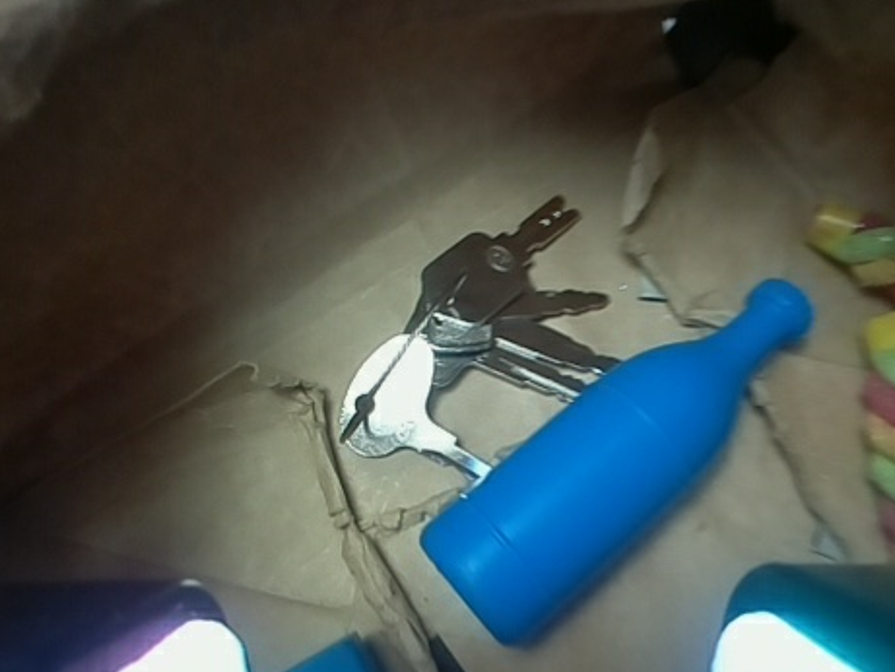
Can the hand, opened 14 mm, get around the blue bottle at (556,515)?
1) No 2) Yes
1) No
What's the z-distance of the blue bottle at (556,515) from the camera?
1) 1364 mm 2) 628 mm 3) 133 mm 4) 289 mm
3) 133 mm
